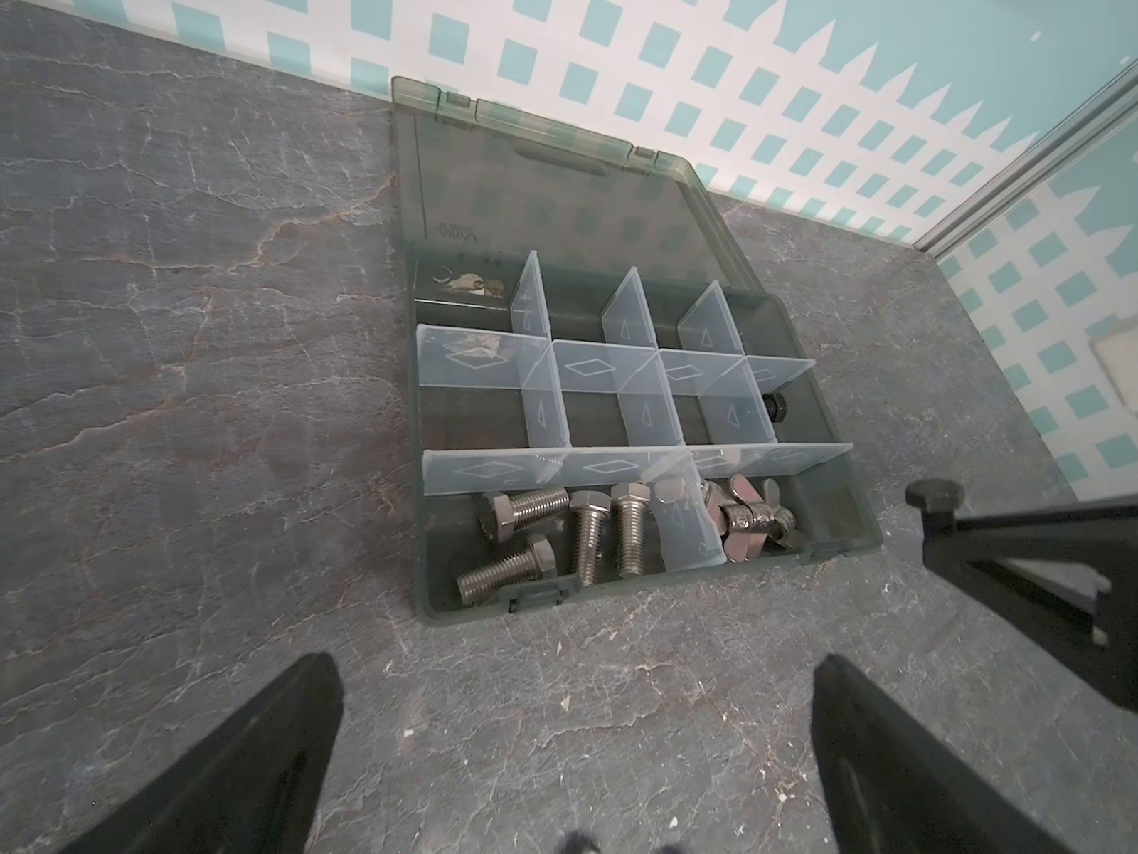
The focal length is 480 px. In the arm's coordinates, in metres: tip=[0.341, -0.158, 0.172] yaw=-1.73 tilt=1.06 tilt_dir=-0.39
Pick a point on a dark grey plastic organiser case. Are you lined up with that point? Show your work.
Dark grey plastic organiser case: pixel (600, 348)
Where the gripper would land if it went straight down: (434, 709)
Error right in the picture ~ 0.066 m
Error up in the picture ~ 0.174 m
Picture right, in the arm's axes = (cos(yaw), sin(yaw)) = (cos(-1.73), sin(-1.73)) = (-0.159, -0.987)
Picture up, in the arm's axes = (-sin(yaw), cos(yaw)) = (0.987, -0.159)
Move = error right * picture right + error up * picture up = 0.066 * (-0.159, -0.987) + 0.174 * (0.987, -0.159) = (0.161, -0.093) m
New position = tip + move = (0.341, -0.158) + (0.161, -0.093) = (0.502, -0.251) m
Distance to move = sqrt(0.161**2 + (-0.093)**2) = 0.186 m
Lined up (within 0.02 m)? 0.186 >= 0.02, so no
